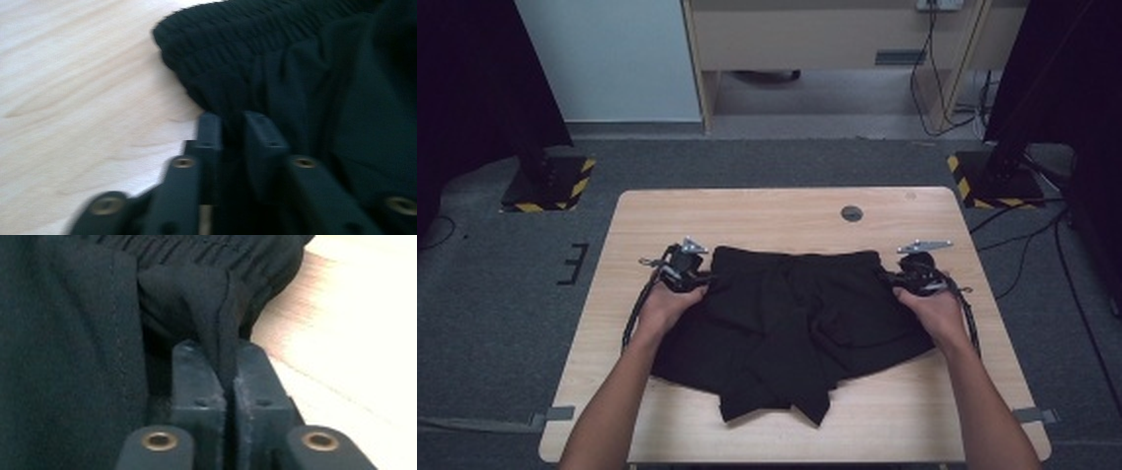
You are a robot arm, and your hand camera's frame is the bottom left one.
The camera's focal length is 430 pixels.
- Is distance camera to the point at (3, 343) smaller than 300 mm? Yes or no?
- Yes.
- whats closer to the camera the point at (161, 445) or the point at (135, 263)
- The point at (161, 445).
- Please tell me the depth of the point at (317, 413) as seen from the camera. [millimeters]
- ~121 mm.
